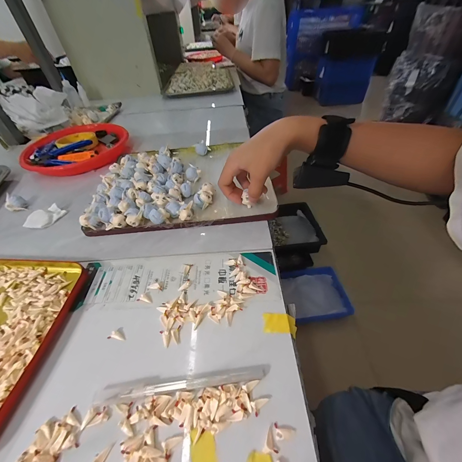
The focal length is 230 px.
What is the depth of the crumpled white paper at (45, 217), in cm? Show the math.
Edges: (22, 226), (65, 210)
Real size ≈ 7.5 cm
Size in the image = √((65 - 22)² + (226 - 210)²) = 46 px
Distance from the camera = focal length · real size / size in the image = 230 · 7.5 / 46 = 37.5 cm
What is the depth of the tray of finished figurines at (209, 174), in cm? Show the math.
Edges: (81, 227), (277, 209)
Real size ≈ 35.5 cm
Size in the image = √((277 - 81)² + (227 - 209)²) = 197 px
Distance from the camera = focal length · real size / size in the image = 230 · 35.5 / 197 = 41.4 cm
